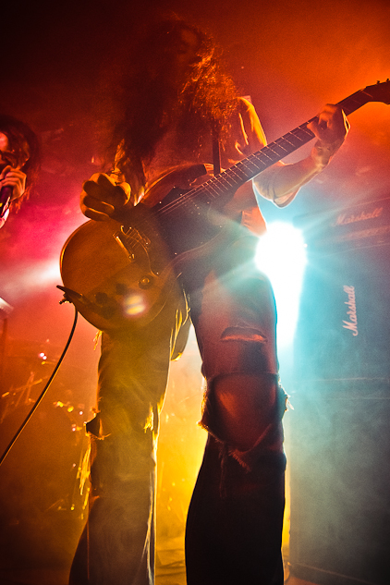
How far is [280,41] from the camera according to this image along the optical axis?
2130 millimetres

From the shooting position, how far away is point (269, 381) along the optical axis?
0.93m

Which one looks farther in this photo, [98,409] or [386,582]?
[386,582]

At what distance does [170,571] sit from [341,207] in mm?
2482

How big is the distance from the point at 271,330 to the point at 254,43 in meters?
2.09

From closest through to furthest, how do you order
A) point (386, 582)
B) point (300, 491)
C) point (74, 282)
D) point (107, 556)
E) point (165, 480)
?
1. point (107, 556)
2. point (74, 282)
3. point (386, 582)
4. point (300, 491)
5. point (165, 480)

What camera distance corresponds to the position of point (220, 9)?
2.04 meters

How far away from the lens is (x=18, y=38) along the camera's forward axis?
224cm

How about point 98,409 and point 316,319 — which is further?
point 316,319

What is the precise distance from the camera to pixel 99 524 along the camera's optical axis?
1.04 m

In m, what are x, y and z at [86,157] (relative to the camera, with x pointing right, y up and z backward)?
(-0.86, 1.07, -2.73)

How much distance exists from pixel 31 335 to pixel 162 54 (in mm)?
2408

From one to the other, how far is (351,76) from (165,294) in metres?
2.20

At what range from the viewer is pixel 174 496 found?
2779 millimetres

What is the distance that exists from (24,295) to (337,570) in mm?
2866

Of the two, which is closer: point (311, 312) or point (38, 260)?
point (311, 312)

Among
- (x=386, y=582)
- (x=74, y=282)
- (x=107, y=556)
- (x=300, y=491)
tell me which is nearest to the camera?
(x=107, y=556)

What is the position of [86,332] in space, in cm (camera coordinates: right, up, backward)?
(-104, -38, -338)

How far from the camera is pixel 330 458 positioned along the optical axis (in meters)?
1.89

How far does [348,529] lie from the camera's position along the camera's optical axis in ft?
5.66

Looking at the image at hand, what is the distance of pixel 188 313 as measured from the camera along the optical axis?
4.23 ft

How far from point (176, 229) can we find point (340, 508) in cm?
167

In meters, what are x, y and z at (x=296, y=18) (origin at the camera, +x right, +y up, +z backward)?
(0.61, 1.66, -1.99)
